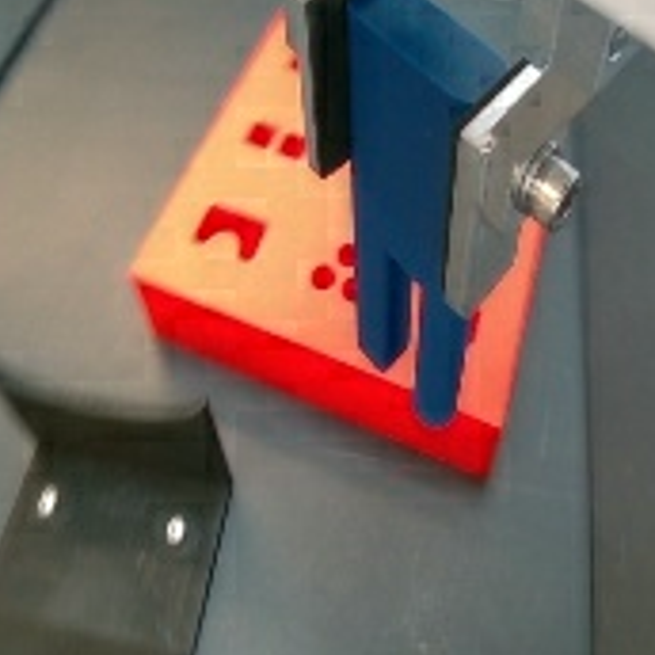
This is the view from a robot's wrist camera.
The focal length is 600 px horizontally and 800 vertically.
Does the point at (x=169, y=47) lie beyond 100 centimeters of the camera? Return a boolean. False
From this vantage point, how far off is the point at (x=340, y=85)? 14 centimeters.
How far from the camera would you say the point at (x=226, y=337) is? 37 centimeters.
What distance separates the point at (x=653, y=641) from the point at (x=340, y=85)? 26 centimeters.
